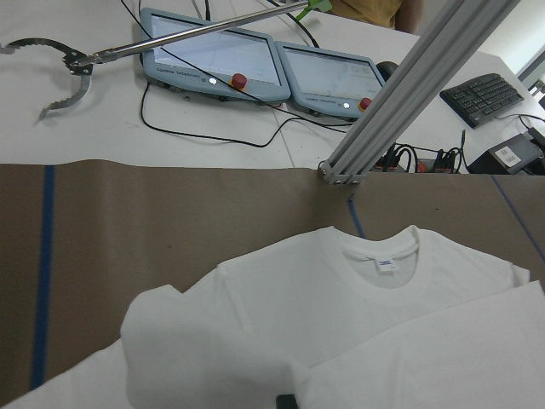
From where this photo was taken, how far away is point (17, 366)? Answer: Approximately 326 mm.
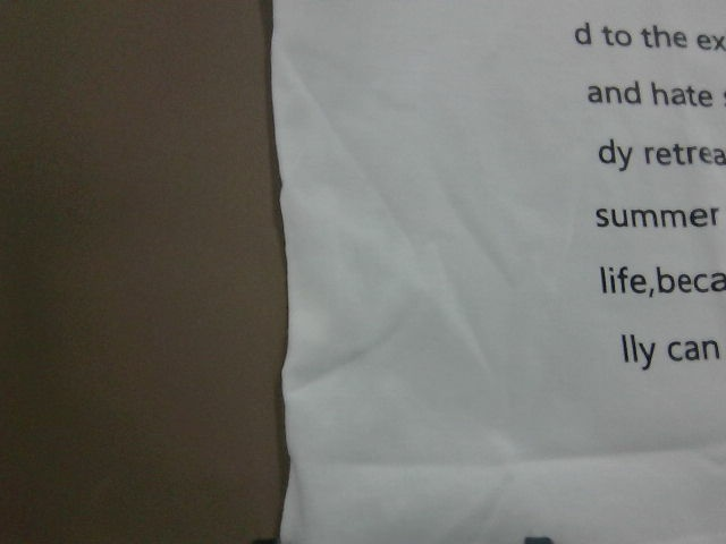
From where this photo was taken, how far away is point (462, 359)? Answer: Approximately 161 mm.
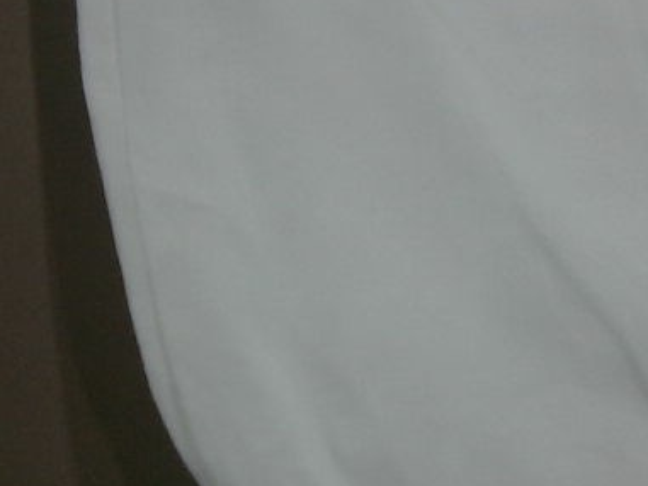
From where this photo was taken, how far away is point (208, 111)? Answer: Approximately 202 mm.
